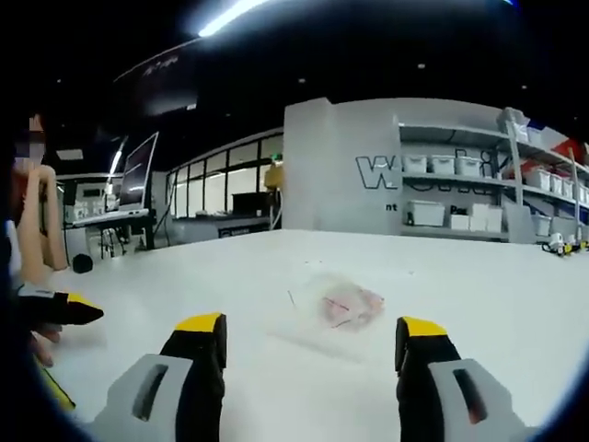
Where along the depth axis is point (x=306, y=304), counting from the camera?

0.8 feet.

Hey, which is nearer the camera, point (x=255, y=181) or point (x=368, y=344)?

Point (x=368, y=344).

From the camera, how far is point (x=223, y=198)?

14.2 feet.

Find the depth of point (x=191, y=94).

1.3 feet.

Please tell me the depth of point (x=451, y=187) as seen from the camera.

6.6 feet.

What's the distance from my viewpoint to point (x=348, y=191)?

8.7 feet.

